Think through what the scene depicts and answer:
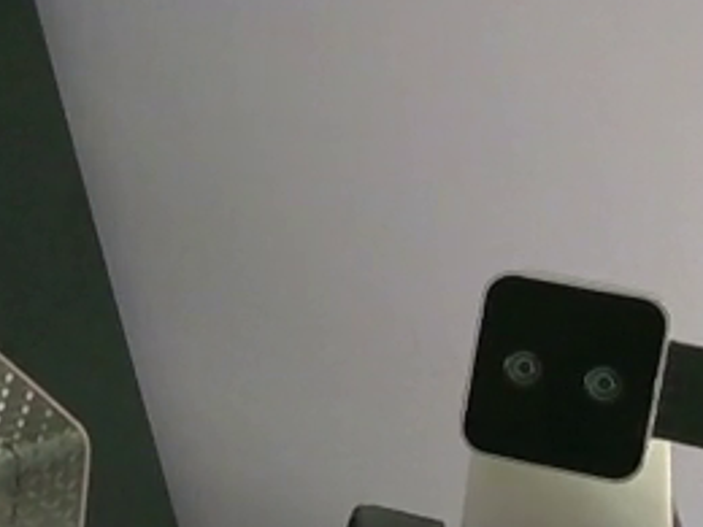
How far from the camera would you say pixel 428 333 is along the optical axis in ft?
2.609

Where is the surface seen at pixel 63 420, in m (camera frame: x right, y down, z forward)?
(-0.156, 0.086, 0.604)

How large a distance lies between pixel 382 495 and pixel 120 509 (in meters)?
0.190

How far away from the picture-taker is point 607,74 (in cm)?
77.4

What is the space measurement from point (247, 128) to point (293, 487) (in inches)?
11.02

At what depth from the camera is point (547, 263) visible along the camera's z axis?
77.5 cm

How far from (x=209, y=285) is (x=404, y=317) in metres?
0.157

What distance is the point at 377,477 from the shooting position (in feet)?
2.614

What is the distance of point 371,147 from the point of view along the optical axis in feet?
2.690

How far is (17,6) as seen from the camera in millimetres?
823

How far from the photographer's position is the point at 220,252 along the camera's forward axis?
845 mm

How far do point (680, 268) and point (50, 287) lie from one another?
17.13 inches

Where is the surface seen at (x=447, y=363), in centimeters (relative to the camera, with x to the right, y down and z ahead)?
(7.3, 7.5, 79.0)

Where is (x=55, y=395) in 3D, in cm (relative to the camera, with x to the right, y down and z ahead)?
(-18.3, 8.3, 69.3)

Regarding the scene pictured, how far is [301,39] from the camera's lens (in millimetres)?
843

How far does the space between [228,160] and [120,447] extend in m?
0.239

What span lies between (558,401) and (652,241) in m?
0.556

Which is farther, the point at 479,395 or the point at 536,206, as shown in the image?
the point at 536,206

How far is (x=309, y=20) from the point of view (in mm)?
843
